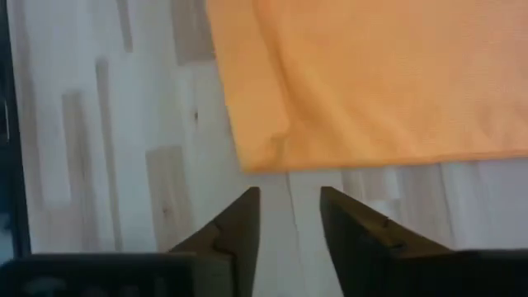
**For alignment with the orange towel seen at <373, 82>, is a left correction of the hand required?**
No.

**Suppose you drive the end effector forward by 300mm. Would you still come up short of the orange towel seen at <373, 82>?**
No.

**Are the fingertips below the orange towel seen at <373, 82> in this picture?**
Yes.

